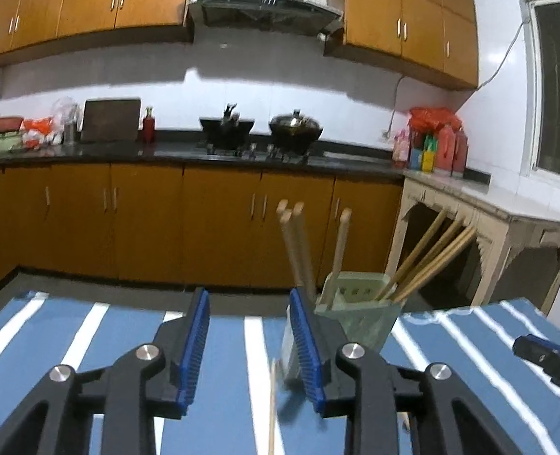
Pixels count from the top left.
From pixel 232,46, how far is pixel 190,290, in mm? 1561 mm
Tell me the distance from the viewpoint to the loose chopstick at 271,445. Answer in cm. 26.2 cm
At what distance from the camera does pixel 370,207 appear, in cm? 157.9 cm
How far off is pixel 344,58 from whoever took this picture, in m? 1.774 m
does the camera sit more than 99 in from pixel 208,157 No
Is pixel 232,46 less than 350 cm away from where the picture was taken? Yes
